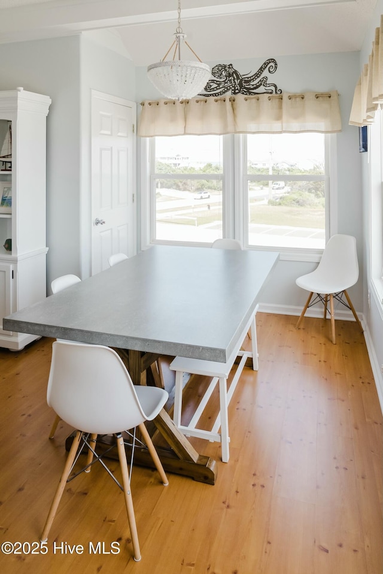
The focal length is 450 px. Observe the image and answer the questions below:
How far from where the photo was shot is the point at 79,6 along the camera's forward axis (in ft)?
11.1

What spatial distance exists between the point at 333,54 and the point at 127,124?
2.08m

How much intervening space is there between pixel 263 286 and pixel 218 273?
0.40 metres

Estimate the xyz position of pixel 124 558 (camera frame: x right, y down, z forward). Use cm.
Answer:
(-24, 99, 164)

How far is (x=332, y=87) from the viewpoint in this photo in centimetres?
420

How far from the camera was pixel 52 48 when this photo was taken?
3781 millimetres

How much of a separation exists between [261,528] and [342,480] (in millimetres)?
501

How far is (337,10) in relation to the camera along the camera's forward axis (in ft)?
11.8

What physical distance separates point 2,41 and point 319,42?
9.15 ft

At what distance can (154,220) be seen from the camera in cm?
505

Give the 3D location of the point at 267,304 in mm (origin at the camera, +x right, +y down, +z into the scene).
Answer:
(807, 180, 4746)

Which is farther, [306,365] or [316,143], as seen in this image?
[316,143]

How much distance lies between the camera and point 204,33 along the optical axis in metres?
4.20

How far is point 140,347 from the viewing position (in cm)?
172

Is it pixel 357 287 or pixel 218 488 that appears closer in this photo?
pixel 218 488

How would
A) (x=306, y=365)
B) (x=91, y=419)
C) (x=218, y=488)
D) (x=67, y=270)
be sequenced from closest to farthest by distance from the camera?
(x=91, y=419) → (x=218, y=488) → (x=306, y=365) → (x=67, y=270)

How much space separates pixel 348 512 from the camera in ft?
6.11

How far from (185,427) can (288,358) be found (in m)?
1.40

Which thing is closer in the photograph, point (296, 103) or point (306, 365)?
point (306, 365)

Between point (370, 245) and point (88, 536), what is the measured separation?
9.36ft

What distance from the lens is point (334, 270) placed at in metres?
4.24

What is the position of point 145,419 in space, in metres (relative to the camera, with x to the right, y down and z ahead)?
(-0.18, 0.50, 1.71)

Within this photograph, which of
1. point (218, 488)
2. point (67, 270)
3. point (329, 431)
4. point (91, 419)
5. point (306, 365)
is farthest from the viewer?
point (67, 270)
